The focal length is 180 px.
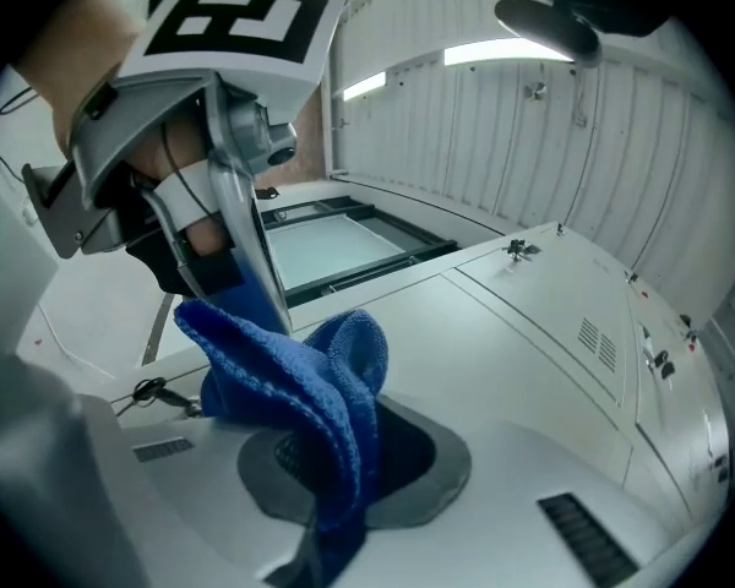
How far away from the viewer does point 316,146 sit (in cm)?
332.4

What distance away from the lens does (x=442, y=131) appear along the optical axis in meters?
1.825

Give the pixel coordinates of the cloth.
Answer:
(299, 376)

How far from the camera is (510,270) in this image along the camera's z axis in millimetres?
243

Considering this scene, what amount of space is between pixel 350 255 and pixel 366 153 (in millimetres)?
2489

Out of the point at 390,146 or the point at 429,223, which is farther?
the point at 390,146

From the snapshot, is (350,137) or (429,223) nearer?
(429,223)

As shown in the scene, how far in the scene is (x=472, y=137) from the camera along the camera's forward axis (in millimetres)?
1601

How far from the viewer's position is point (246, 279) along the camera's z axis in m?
0.072

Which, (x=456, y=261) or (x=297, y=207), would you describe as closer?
(x=456, y=261)

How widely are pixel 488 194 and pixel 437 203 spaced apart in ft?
2.030

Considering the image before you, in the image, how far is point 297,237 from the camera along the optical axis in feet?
7.540

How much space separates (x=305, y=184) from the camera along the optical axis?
11.180 feet

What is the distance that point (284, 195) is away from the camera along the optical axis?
2.967 m

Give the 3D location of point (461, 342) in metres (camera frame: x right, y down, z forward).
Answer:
(0.081, 0.042, 0.148)

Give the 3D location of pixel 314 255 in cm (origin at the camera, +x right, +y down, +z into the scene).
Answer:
(-57.4, -41.9, 192.6)

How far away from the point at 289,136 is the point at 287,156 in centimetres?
1.3

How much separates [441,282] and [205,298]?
218 millimetres
